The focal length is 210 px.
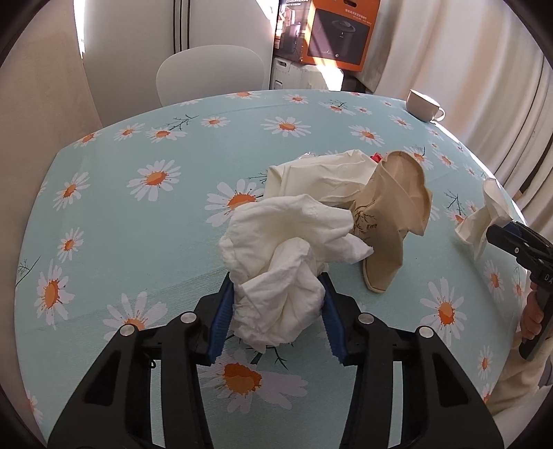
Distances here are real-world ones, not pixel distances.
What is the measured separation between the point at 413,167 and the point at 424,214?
29 millimetres

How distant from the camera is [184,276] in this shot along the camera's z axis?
5.32 inches

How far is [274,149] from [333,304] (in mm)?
194

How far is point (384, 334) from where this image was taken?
0.215 ft

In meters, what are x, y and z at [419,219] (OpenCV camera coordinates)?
(0.072, -0.003, 0.090)

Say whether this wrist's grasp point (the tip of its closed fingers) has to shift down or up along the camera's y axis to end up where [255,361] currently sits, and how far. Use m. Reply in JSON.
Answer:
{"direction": "down", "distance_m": 0.047}

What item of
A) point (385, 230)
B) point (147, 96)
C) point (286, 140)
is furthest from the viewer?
point (147, 96)

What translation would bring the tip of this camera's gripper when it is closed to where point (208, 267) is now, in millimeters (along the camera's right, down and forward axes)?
(-47, -5, 11)

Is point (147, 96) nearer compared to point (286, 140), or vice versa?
point (286, 140)

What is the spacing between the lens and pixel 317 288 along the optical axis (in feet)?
0.316

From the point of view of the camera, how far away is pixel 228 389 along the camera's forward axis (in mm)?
95

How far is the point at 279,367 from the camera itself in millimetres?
107

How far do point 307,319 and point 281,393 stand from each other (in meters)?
0.055

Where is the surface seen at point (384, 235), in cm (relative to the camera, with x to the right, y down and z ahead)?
(5.9, 0.5, 10.5)

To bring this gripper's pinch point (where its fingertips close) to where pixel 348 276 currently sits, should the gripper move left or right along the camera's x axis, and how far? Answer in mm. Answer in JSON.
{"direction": "right", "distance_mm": 54}

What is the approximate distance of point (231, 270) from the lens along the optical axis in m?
0.098

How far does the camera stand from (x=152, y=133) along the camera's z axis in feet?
0.806

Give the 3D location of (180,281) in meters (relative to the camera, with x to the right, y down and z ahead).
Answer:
(-0.066, 0.039, 0.133)

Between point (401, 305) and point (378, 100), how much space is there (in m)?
0.552

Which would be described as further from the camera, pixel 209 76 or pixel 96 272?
pixel 209 76

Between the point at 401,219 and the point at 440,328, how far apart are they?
125 millimetres

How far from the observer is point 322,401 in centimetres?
9.4

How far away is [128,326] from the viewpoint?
6.5cm

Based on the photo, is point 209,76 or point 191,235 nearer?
point 191,235

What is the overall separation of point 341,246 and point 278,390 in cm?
9.2

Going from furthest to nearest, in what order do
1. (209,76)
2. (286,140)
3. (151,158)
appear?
(209,76)
(286,140)
(151,158)

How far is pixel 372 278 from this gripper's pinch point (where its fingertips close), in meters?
0.069
